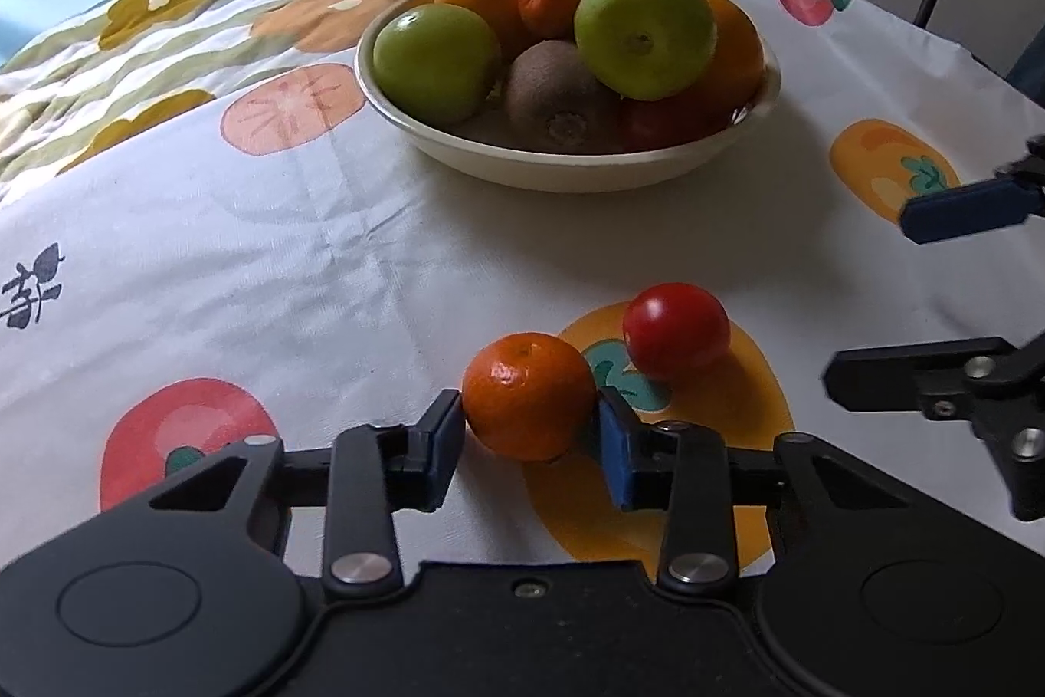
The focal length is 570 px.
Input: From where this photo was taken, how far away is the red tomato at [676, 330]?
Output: The camera is 6.5 in from the red tomato at [676, 330].
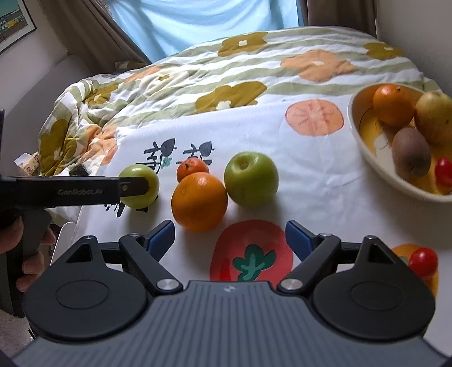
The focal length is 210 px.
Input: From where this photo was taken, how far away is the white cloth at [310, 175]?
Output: The camera is 8.5 in from the white cloth at [310, 175].
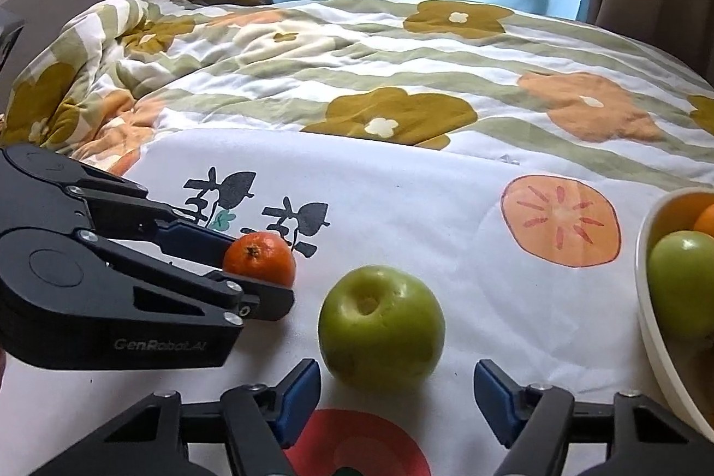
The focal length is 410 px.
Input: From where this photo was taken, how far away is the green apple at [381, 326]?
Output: The camera is 5.8 in from the green apple at [381, 326].
